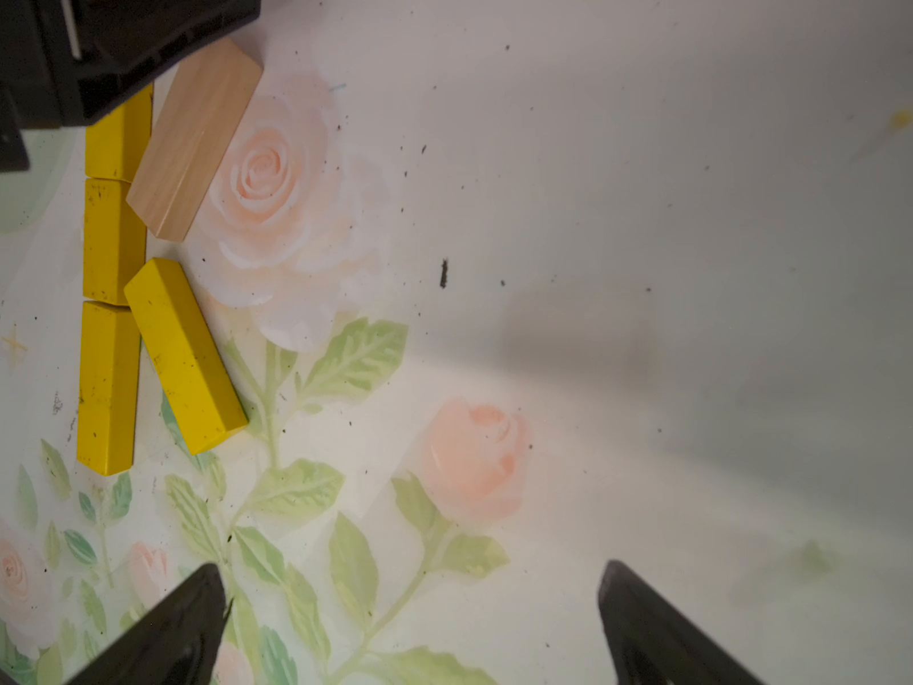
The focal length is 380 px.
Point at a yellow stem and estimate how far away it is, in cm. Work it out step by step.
Location: (106, 385)
Edges: (104, 475), (113, 305)
Span in pixels = sqrt((113 - 104)^2 + (475 - 305)^2) = 170 px
Physical span: about 9.4 cm
Depth = focal length * physical span / span in pixels = 380 * 9.4 / 170 = 21.0 cm
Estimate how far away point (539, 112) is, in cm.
13.4
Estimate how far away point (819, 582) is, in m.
0.116
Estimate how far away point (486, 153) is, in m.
0.143
